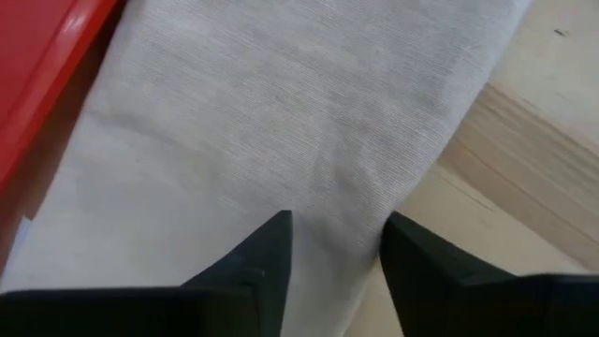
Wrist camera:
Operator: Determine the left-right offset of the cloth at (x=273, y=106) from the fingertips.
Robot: Left by 22 mm
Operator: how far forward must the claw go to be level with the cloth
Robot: 11 mm
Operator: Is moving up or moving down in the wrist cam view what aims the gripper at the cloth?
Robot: Up
